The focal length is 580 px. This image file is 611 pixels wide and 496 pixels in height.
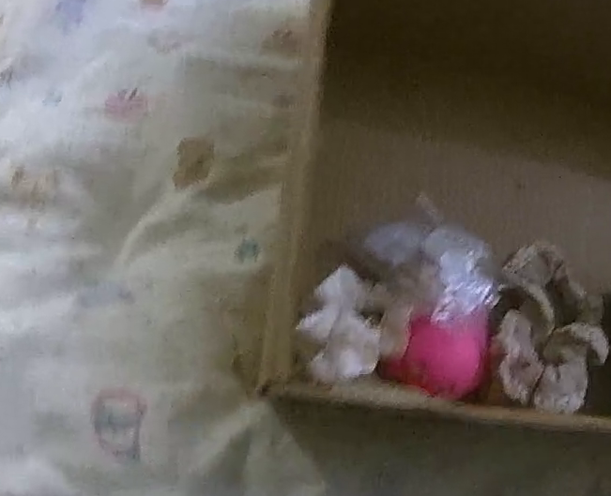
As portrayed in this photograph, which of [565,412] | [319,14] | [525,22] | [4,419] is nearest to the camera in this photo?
[319,14]

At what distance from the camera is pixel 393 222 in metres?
0.26

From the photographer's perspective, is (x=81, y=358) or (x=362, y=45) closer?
(x=81, y=358)

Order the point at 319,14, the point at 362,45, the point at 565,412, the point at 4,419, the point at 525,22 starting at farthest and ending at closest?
the point at 362,45, the point at 525,22, the point at 565,412, the point at 4,419, the point at 319,14

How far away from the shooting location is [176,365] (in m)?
0.21

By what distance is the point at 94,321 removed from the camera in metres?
0.22

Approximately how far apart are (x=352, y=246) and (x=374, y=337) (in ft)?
0.19

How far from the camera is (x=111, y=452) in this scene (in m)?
0.19

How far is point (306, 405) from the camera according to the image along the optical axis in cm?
21.3

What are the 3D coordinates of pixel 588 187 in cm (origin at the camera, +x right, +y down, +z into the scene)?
(14.6, -3.7, 27.8)

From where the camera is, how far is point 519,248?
26.2 cm

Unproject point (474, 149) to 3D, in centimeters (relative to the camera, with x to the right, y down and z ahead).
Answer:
(8.2, -5.1, 27.6)

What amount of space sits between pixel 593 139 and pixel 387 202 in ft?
0.42

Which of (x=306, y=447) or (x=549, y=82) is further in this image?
(x=549, y=82)

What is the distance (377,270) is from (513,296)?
63 mm

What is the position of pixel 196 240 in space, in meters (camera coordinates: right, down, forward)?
(-0.049, -0.004, 0.258)

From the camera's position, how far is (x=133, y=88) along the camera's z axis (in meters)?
0.30

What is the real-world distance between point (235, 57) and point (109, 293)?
0.17 m

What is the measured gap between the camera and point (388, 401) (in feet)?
0.45

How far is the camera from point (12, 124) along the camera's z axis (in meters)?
0.26

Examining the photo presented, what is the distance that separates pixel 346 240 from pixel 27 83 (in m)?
0.19

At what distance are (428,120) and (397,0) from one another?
0.06m
